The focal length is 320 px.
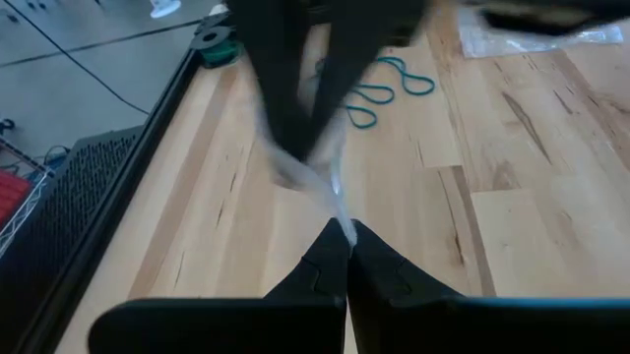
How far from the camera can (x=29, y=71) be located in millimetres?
2940

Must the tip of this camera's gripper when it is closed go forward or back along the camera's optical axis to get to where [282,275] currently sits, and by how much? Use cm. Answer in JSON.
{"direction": "forward", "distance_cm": 15.8}

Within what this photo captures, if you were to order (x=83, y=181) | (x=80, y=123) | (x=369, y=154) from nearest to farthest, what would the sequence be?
(x=369, y=154) < (x=83, y=181) < (x=80, y=123)

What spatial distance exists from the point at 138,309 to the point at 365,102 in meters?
0.364

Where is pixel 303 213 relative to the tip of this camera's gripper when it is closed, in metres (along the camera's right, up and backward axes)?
(-0.023, -0.012, -0.191)

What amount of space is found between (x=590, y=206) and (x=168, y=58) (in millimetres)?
2717

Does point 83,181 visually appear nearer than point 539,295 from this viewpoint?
No

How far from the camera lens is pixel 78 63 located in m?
2.784

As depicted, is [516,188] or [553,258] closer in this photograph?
[553,258]

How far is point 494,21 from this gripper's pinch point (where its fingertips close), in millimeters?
109

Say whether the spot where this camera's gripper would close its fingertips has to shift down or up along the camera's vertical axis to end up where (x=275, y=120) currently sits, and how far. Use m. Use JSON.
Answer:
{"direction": "up", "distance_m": 0.041}

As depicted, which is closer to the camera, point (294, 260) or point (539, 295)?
point (539, 295)

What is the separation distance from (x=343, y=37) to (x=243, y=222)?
242 mm

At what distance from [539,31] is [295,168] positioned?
0.114 m

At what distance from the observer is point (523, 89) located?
1.076 ft

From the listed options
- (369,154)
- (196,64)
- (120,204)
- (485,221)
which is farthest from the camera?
(196,64)

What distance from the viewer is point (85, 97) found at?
7.676ft

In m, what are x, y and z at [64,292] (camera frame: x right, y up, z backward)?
(-0.234, -0.104, -0.292)

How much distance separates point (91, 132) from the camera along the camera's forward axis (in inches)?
79.10

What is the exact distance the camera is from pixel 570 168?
0.263 m

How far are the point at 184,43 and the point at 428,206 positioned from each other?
107.99 inches

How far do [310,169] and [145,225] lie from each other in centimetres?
28.9

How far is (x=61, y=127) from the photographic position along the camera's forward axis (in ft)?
7.014

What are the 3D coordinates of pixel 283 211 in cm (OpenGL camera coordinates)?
(-3.3, -3.0, -30.8)

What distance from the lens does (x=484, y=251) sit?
23.9cm

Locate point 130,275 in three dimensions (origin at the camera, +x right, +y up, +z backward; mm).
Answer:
(-180, -92, -304)

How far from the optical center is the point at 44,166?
1020 mm
